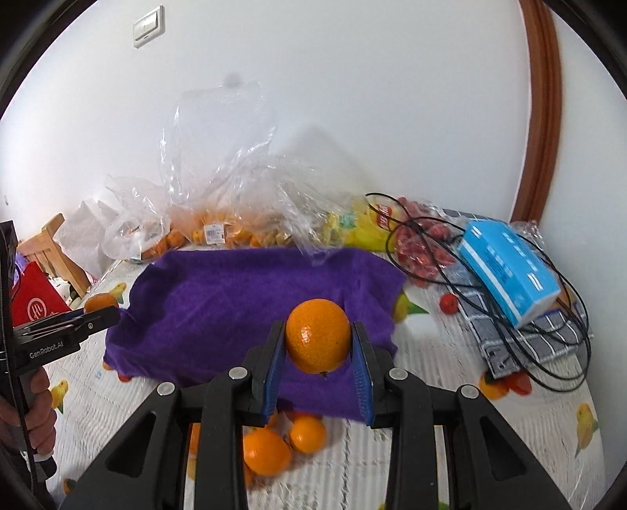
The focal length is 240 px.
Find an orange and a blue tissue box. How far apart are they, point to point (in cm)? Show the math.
Orange: at (318, 326), depth ≈ 10.4 cm
Blue tissue box: at (517, 278), depth ≈ 21.7 cm
Gap across the image ≈ 24.0 cm
Depth gap = 21.7 - 10.4 = 11.3 cm
Straight-line distance = √(gap across the image² + depth gap²) = √(24.0² + 11.3²) = 26.5 cm
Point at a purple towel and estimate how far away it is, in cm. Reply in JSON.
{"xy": [199, 308], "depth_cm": 30.7}
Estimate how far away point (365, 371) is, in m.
0.079
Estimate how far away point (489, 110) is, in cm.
30.7
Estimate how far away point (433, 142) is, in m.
0.381
